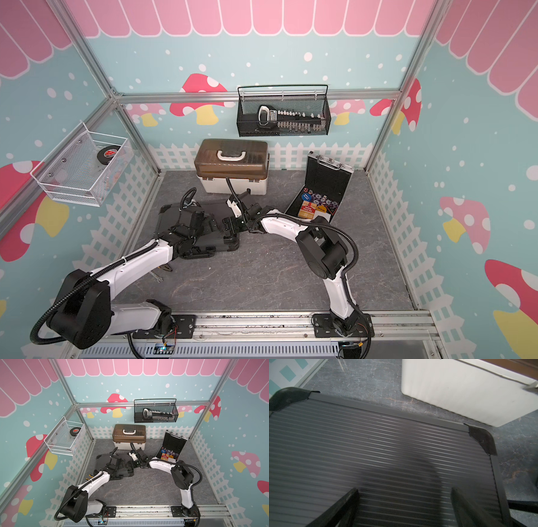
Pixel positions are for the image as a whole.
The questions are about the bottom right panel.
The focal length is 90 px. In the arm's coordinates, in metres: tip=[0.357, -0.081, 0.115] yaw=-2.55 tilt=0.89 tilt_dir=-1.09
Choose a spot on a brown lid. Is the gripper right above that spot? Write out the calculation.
Brown lid: pixel (515, 367)
Spot straight below the gripper: (403, 493)
Offset right in the picture ~ 0.171 m
Offset up in the picture ~ 0.166 m
Picture right, in the arm's axes = (cos(yaw), sin(yaw)) = (cos(-2.55), sin(-2.55)) = (-0.830, -0.558)
Picture up, in the arm's axes = (-sin(yaw), cos(yaw)) = (0.558, -0.830)
Move = offset right * picture right + offset up * picture up = 0.171 * (-0.830, -0.558) + 0.166 * (0.558, -0.830) = (-0.049, -0.233) m
New position = tip + move = (0.357, -0.081) + (-0.049, -0.233) = (0.308, -0.314) m
Distance to move = sqrt((-0.049)**2 + (-0.233)**2) = 0.238 m
Lined up (within 0.02 m)? 0.238 >= 0.02, so no
